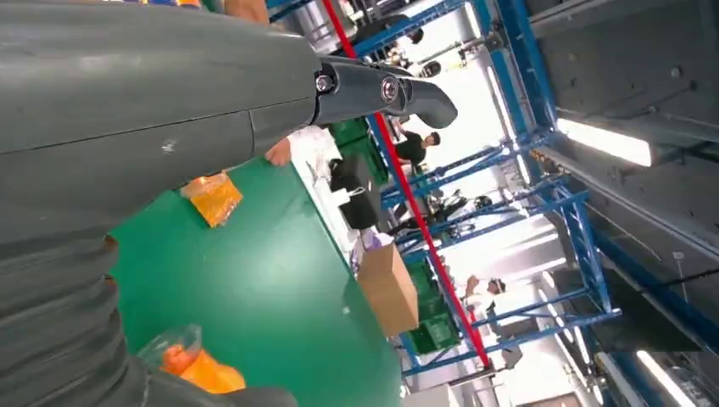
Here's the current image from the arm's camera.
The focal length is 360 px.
Taking depth into account, what's the distance between point (121, 273) and point (126, 305) (centimetres)? 3.5 centimeters
What's the as-the-crow-flies distance from point (125, 299) to point (279, 167) (centimetres)? 50.9 centimeters
depth of point (279, 167)
(Unit: centimetres) 84.9 centimeters
Tell me the distance from the viewpoint to point (121, 273). (Unit: centimetres) 38.7 centimeters
Point (126, 305) — depth (centimetres)? 37.8 centimeters
How far is point (125, 299) from me, looking through this camera (centimetres)? 38.0 centimeters
